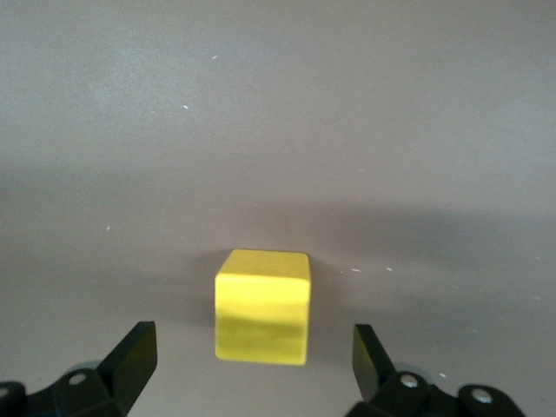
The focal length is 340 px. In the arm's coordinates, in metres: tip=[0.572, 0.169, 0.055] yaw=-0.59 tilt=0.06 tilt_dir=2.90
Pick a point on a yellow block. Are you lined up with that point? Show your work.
Yellow block: pixel (263, 286)
Spot straight below the gripper: (260, 319)
Offset right in the picture ≈ 0.002 m
Offset up in the picture ≈ 0.019 m
Picture right, in the arm's axes = (cos(yaw), sin(yaw)) = (cos(-0.59), sin(-0.59)) = (0.831, -0.556)
Picture up, in the arm's axes = (-sin(yaw), cos(yaw)) = (0.556, 0.831)
Move = offset right · picture right + offset up · picture up = 0.002 · (0.831, -0.556) + 0.019 · (0.556, 0.831) = (0.012, 0.015) m
New position = tip + move = (0.572, 0.169) + (0.012, 0.015) = (0.584, 0.184) m
Distance to move = √(0.012² + 0.015²) = 0.019 m
Lined up (within 0.02 m)? 0.019 < 0.02, so yes
